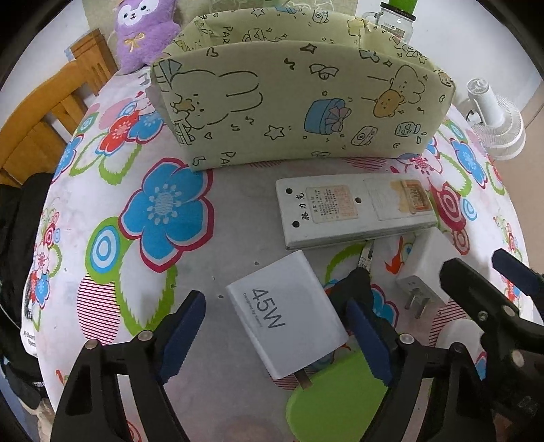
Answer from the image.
Of the pale green cartoon-printed storage box @ (299, 105) and the grey-white power strip @ (353, 214), nearest the camera position is the pale green cartoon-printed storage box.
In camera coordinates, the lime-green rounded case @ (335, 399) has a depth of 3.8in.
Taking depth into account, the spot at (159, 315) and the flower-patterned bench @ (102, 210) are 4.4in apart.
The camera is separated from the flower-patterned bench @ (102, 210) by 5.5in.
Measured from the camera, the farther of the spot at (234, 192) and the spot at (159, 315) is the spot at (234, 192).
The camera sees the spot at (286, 220) at a depth of 4.8in.
